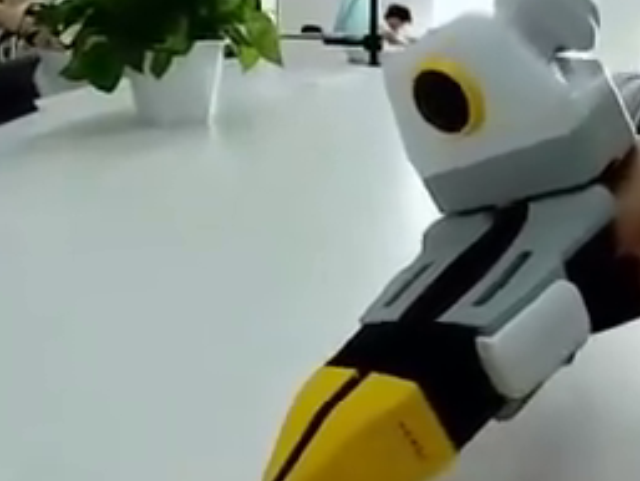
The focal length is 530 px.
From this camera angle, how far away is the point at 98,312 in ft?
0.930

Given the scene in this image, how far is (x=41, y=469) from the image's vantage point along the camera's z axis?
174mm

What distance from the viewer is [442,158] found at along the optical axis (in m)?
0.186

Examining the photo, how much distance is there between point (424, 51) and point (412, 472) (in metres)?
0.131

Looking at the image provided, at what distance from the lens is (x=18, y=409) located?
20.4 cm

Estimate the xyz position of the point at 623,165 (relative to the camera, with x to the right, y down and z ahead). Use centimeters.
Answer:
(10.9, -3.1, 16.6)

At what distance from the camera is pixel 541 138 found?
153 millimetres

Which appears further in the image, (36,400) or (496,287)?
(36,400)

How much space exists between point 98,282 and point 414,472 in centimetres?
25.7

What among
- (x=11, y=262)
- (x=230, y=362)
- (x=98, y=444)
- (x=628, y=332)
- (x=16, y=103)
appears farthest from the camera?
(x=16, y=103)

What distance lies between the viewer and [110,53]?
68.7 cm

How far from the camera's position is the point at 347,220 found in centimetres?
42.9

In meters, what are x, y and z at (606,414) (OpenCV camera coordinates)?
(0.149, 0.081, 0.230)

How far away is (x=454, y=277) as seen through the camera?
165 millimetres

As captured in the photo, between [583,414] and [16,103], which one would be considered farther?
[16,103]

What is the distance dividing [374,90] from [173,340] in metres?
1.017

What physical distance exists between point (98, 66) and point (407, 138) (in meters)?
0.648

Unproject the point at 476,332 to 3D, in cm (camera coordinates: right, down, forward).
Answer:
(4.0, 2.2, 12.8)

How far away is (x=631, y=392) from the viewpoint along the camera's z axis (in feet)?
0.812

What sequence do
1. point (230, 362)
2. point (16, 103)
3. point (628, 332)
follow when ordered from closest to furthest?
point (230, 362)
point (628, 332)
point (16, 103)

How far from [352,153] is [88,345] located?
439 mm

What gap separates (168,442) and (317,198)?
1.007 ft

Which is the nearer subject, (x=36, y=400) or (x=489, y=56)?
(x=489, y=56)
